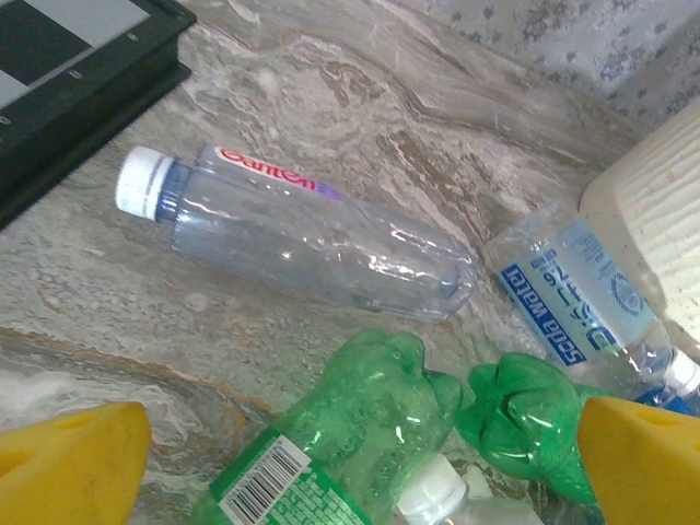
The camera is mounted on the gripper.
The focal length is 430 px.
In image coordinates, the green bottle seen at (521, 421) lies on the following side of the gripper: right.
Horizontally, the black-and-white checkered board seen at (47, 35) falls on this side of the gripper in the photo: left
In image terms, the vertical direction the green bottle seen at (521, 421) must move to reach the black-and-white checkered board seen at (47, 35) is up.
